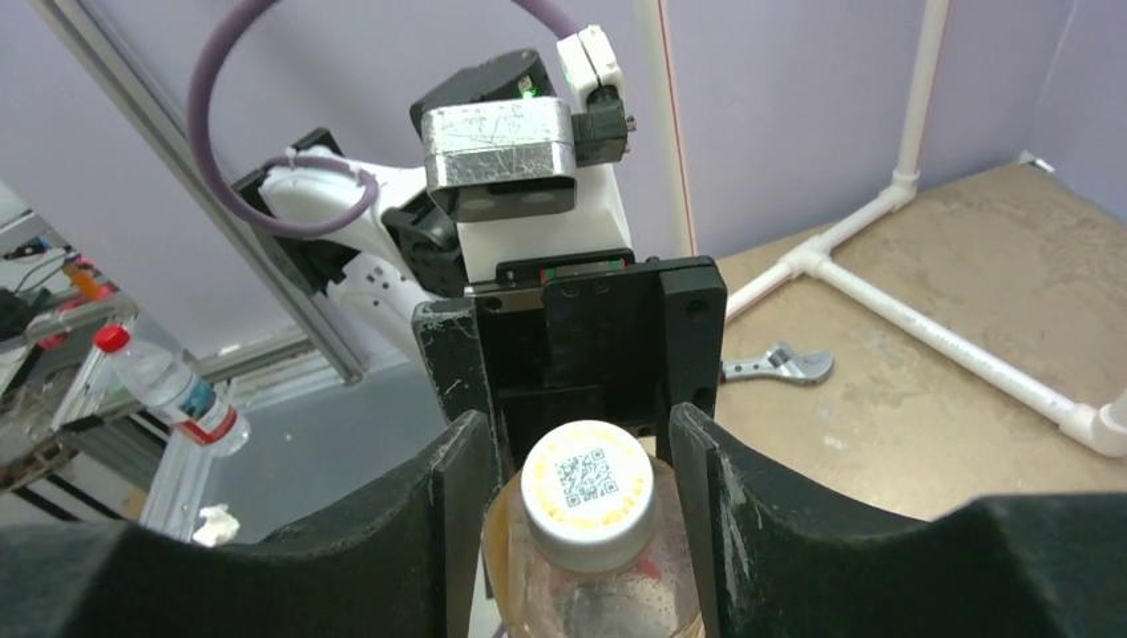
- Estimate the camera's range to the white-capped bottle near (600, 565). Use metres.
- About 0.129 metres.
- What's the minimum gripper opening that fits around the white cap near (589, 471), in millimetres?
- roughly 29 millimetres
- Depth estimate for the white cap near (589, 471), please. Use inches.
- Close to 5.1 inches.
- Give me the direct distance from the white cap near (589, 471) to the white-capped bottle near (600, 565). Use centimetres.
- About 2.1 centimetres, straight-line.
